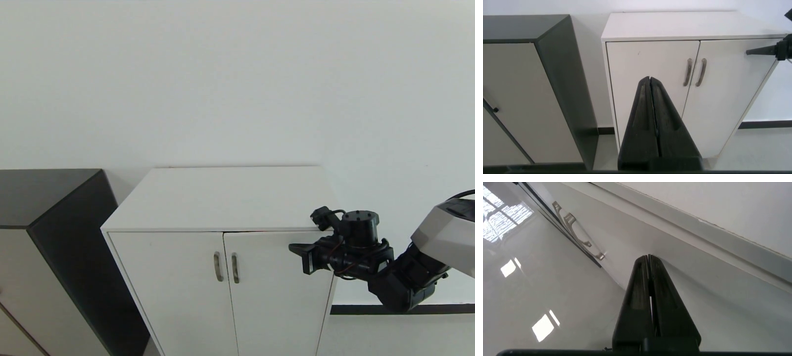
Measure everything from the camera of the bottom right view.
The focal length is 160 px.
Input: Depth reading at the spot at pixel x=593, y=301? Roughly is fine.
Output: Around 95 cm.
